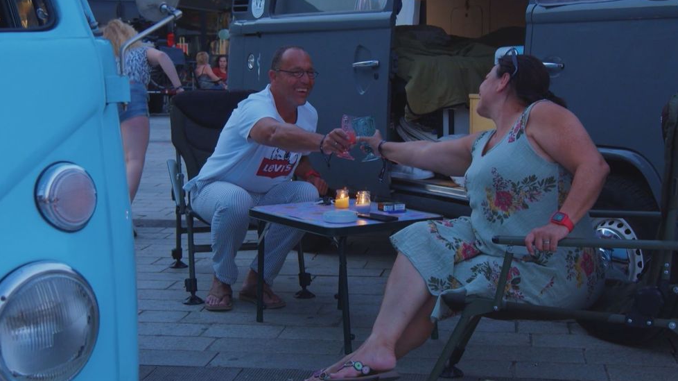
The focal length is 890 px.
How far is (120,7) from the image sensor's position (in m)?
5.28

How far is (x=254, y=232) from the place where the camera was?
7534 mm

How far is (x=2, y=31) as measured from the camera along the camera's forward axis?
195cm

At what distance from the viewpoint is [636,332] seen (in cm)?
429

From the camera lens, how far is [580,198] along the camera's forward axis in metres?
3.31

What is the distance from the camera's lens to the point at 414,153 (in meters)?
4.20

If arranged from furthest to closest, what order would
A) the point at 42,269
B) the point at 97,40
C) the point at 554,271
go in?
the point at 554,271 > the point at 97,40 > the point at 42,269

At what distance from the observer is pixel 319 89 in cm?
618

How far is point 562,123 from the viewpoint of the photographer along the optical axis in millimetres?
3430

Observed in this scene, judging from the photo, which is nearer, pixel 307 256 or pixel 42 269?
pixel 42 269

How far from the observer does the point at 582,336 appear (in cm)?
457

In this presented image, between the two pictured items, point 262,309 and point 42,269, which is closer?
point 42,269

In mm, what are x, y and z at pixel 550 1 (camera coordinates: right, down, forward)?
(1093, -977, 4627)

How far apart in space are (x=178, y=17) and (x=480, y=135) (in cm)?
172

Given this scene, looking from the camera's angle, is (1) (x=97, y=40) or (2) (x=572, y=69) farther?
(2) (x=572, y=69)

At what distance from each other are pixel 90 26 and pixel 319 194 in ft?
10.1

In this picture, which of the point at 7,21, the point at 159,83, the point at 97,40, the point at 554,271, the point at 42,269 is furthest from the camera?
the point at 159,83

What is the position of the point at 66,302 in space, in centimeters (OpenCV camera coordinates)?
(-54, 22, 176)

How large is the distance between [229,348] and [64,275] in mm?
2751

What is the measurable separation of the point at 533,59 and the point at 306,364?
67.9 inches

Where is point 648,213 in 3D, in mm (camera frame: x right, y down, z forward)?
(1281, 95, 3719)

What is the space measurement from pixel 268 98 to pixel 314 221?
3.75ft

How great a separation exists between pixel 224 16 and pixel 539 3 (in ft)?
67.6
